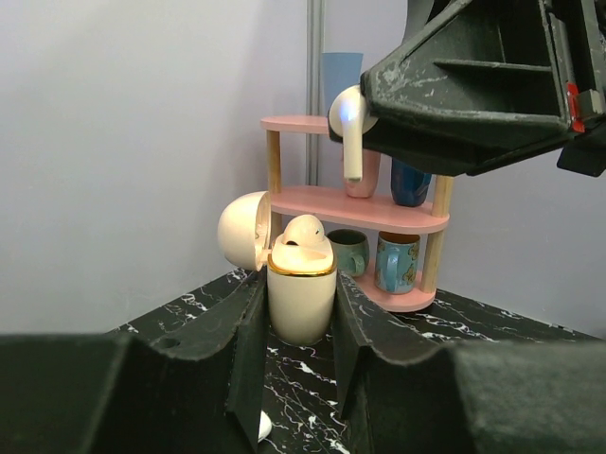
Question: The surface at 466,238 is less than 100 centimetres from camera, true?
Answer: Yes.

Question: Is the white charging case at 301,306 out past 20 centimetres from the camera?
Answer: No.

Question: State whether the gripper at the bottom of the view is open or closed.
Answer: Closed around an object

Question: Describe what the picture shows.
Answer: A dark gripper holds a small white case with its lid flipped open, while another dark gripper at the upper right holds a white earbud, with a shelf of mugs and cups standing on a black marbled surface behind them.

